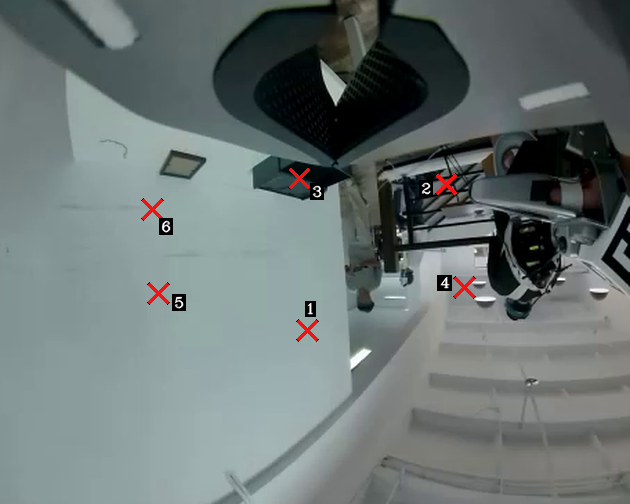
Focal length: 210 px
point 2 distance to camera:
2.75 m.
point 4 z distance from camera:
4.77 m.
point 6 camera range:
0.58 m.
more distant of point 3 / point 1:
Point 1.
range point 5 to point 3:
0.58 m.
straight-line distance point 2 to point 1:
3.01 m.
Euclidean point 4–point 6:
6.27 m.
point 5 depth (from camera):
0.57 m.
